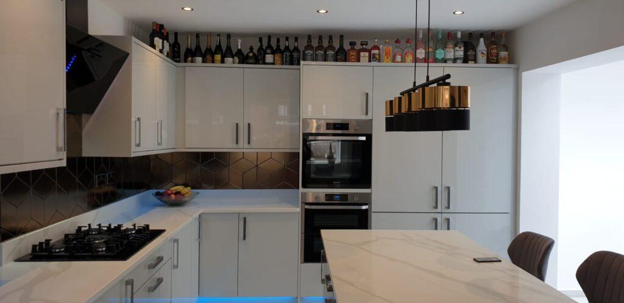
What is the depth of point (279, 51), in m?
4.27
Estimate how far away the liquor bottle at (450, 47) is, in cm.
407.8
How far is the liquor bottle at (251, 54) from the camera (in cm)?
427.0
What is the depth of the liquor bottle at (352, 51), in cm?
411.3
